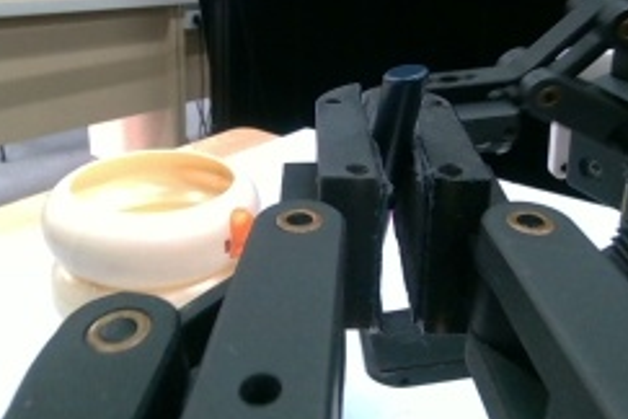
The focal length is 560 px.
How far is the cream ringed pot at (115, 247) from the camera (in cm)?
24.7
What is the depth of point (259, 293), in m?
0.062
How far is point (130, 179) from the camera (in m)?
0.301
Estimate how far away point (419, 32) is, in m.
1.201
